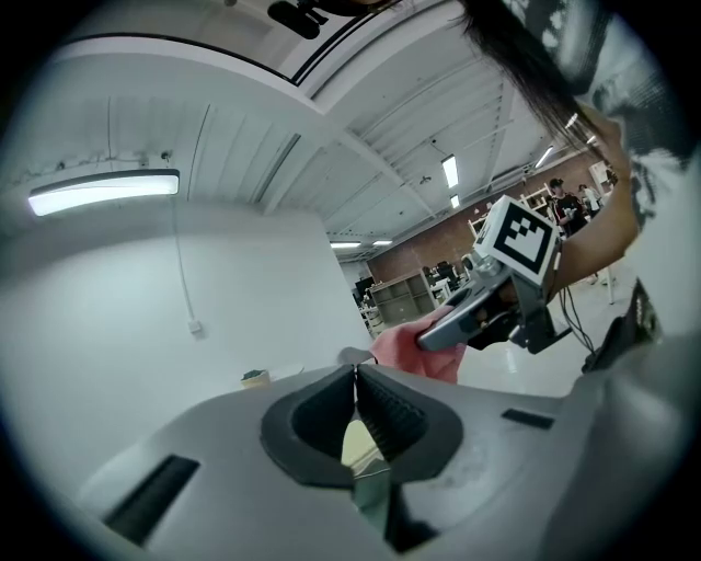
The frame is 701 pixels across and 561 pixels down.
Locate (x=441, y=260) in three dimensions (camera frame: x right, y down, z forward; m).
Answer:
(2.592, -0.639, 4.320)

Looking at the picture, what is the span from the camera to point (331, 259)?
251.7cm

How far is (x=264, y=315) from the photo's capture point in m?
1.506

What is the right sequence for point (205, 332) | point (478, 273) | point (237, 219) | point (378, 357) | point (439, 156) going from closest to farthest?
1. point (478, 273)
2. point (378, 357)
3. point (205, 332)
4. point (237, 219)
5. point (439, 156)

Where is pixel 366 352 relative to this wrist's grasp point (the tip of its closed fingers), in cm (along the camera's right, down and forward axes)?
(19.8, 85.0, 193.4)

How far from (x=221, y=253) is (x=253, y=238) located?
41.7cm

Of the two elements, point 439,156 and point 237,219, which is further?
point 439,156

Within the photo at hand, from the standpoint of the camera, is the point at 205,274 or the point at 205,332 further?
the point at 205,274

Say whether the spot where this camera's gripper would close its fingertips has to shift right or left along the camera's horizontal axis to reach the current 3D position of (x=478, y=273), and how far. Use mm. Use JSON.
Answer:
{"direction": "right", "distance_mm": 142}

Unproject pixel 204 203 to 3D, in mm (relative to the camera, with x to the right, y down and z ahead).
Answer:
(-1592, -868, 1349)

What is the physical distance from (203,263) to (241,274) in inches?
15.01

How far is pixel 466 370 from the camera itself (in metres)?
1.569

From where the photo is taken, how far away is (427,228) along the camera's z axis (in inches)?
175.35

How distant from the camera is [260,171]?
1472 mm

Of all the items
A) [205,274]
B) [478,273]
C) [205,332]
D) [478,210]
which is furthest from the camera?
[478,210]

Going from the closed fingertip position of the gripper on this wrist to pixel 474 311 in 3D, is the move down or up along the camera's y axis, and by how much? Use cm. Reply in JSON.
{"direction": "up", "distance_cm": 2.3}

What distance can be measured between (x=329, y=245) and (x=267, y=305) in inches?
55.53

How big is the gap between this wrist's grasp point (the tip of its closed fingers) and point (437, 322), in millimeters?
124

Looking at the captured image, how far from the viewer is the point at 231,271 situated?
4.616 ft

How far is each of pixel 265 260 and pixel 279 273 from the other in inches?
8.55

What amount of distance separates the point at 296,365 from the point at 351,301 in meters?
1.401

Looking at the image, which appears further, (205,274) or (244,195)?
(244,195)

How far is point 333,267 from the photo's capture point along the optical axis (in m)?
2.482

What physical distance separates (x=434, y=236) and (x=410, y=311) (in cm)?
310.6

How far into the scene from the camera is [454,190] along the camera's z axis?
3.522m

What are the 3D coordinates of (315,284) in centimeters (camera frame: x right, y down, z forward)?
(-44.9, 2.1, 212.1)

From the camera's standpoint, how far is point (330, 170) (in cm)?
189.8
